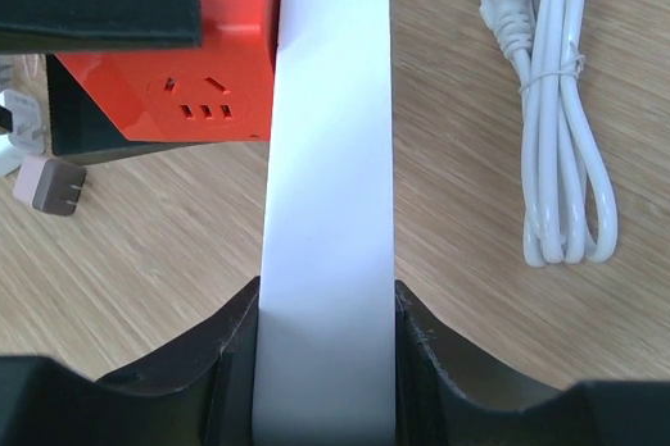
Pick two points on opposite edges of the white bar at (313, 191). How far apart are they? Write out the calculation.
Physical span: about 3.0 cm
Edge pixels: (267, 191), (392, 191)
Span in the image = 392 - 267 = 125 px
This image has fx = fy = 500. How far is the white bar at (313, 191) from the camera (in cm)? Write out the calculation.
Depth = focal length * physical span / span in the image = 500 * 3.0 / 125 = 12.0 cm
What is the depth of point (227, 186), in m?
0.335
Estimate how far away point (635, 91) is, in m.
0.239
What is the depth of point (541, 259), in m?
0.236
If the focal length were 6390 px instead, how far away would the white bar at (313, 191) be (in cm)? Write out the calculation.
Depth = focal length * physical span / span in the image = 6390 * 3.0 / 125 = 153.4 cm
